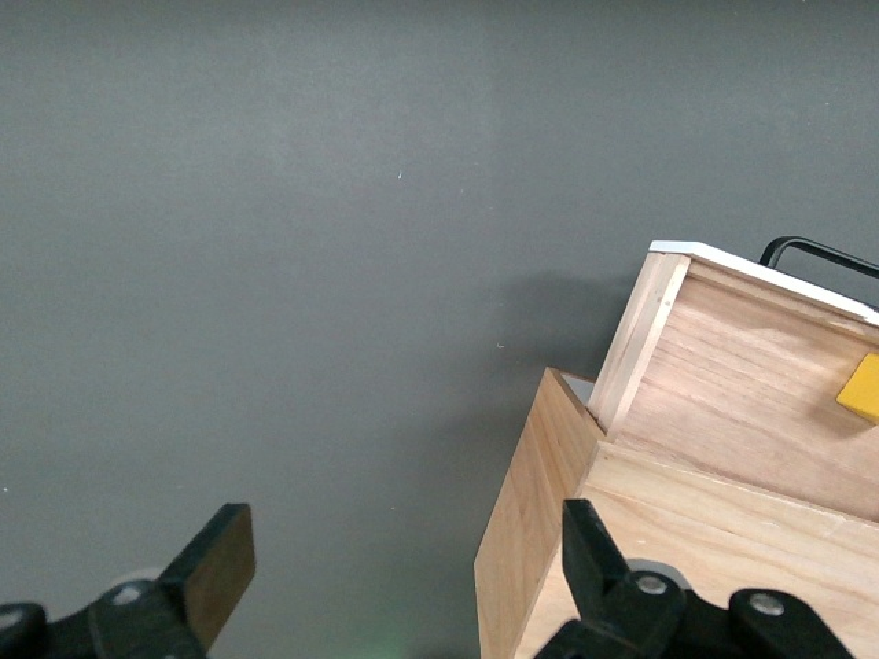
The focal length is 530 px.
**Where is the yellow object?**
The yellow object is in the open drawer.

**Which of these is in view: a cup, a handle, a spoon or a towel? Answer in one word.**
Handle

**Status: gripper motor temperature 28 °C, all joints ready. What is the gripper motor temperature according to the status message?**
28 °C

**Should the jaws be shifted right to match up with the drawer at (742, 398)? Reply YES or NO.**
YES

**What's the distance from my viewpoint to the drawer at (742, 398), in cm? Digits only.**
44.6

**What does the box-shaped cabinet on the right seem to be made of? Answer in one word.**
Wood

